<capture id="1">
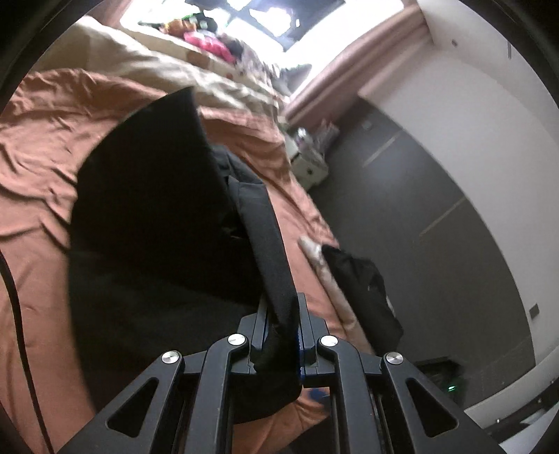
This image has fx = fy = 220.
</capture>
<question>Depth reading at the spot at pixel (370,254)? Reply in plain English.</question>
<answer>By my estimate, the spot at pixel (370,254) is 4.7 ft from the camera.</answer>
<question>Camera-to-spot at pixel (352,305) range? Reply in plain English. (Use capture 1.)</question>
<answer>The estimated depth of the spot at pixel (352,305) from the camera is 1.8 ft.</answer>
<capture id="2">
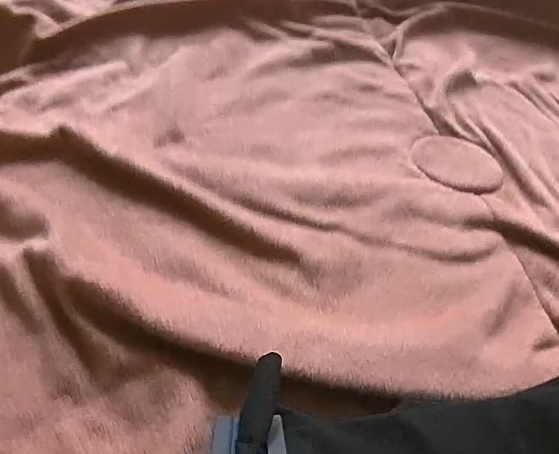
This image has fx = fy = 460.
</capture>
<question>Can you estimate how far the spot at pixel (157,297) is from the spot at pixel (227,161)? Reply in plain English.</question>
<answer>The spot at pixel (227,161) and the spot at pixel (157,297) are 0.3 ft apart.</answer>
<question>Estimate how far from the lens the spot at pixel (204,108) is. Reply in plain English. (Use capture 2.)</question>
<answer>The image puts the spot at pixel (204,108) at a depth of 0.8 ft.</answer>
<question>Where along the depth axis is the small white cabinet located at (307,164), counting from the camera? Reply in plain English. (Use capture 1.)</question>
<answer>The distance between the lens and the small white cabinet located at (307,164) is 5.0 ft.</answer>
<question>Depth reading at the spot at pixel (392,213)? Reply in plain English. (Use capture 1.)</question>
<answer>The scene depth at the spot at pixel (392,213) is 4.4 ft.</answer>
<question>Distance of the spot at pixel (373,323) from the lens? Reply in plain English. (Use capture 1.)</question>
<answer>The distance from the camera to the spot at pixel (373,323) comes out to 1.7 ft.</answer>
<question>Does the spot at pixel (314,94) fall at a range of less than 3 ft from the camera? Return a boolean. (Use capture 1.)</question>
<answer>False</answer>
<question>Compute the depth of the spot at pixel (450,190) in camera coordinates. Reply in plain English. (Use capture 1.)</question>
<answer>The spot at pixel (450,190) is at a depth of 3.5 ft.</answer>
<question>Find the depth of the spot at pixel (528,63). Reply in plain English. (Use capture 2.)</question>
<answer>The spot at pixel (528,63) appears at a camera distance of 1.1 ft.</answer>
